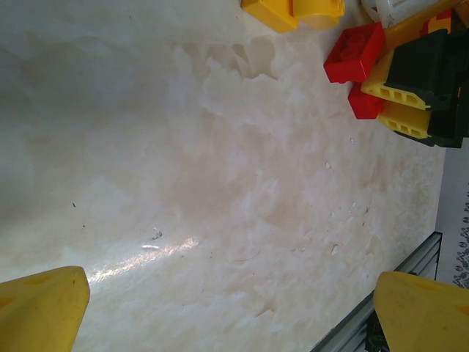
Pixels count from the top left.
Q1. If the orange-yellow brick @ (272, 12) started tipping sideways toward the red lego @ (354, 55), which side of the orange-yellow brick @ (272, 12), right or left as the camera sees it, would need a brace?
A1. Right

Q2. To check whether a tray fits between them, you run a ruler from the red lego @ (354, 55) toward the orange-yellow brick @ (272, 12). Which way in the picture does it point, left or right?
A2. Left

